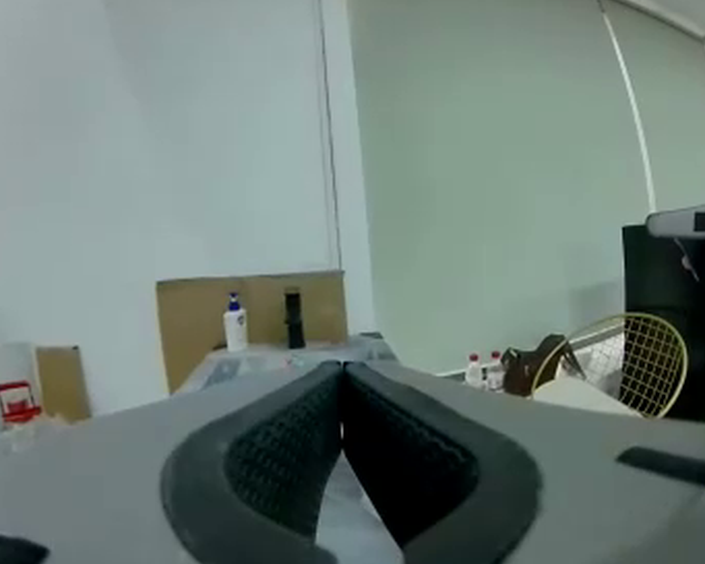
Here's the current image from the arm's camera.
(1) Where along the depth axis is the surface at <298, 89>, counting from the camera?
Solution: 90.8 centimeters
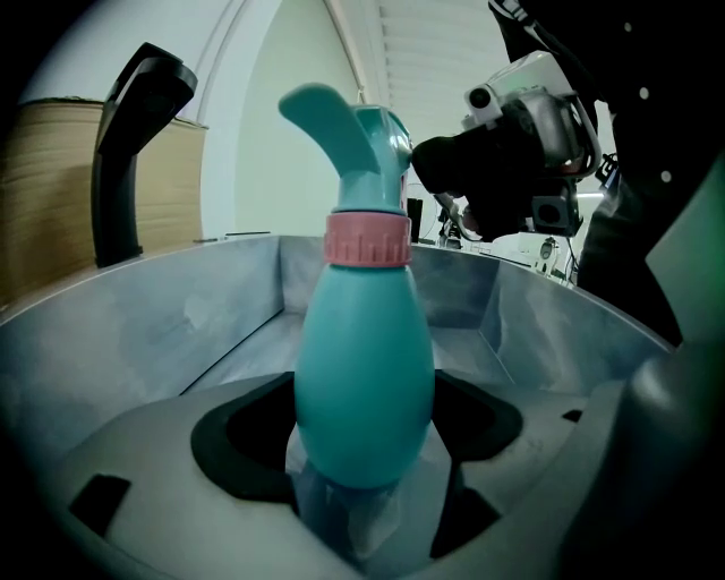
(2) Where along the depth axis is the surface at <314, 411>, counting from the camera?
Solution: 7.3 centimeters
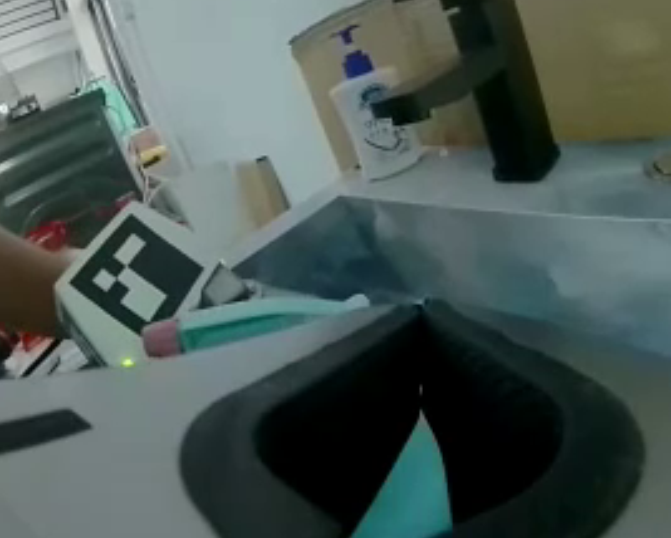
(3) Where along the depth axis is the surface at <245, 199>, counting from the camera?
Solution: 119.6 centimeters
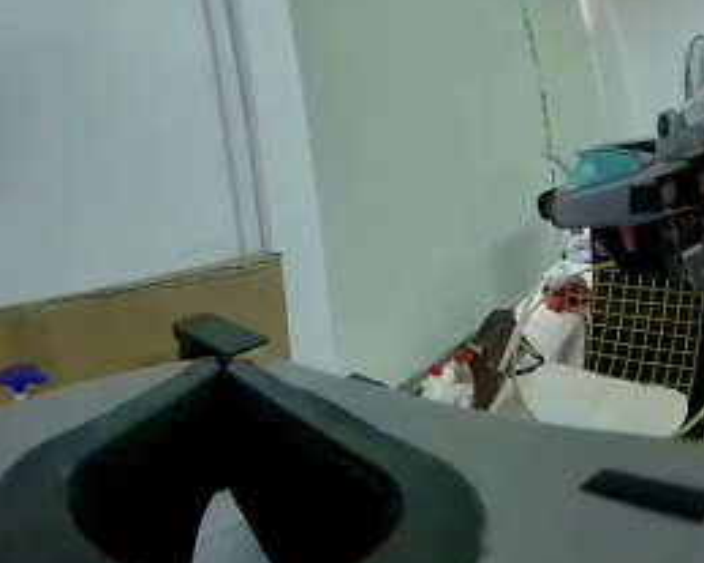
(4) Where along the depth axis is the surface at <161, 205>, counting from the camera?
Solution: 44.3 centimeters
